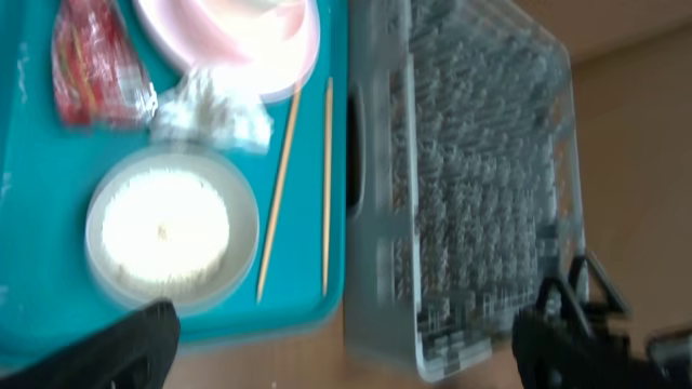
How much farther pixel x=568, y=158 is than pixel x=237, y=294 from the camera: 36.8 centimeters.
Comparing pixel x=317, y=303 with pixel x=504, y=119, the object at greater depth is pixel x=504, y=119.
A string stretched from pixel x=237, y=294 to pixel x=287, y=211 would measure 9.6 centimeters.
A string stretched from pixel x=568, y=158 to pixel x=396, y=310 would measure 55.0 centimeters.
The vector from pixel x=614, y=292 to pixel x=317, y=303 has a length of 32.9 centimeters.
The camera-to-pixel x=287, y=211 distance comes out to 37.1 centimeters.
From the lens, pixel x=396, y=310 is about 35.6 centimeters away.
